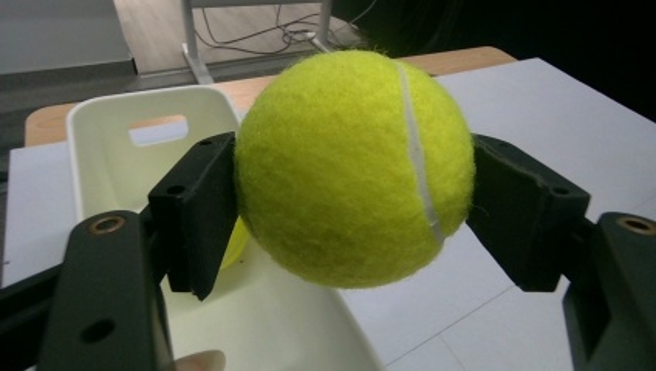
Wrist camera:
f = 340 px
**Question:** Check whether the tennis ball near 353,150 measures more than 50 millimeters from side to side. Return a boolean.
**Answer:** true

**Question:** please estimate depth for the tennis ball near 353,150
**Answer:** 79 millimeters

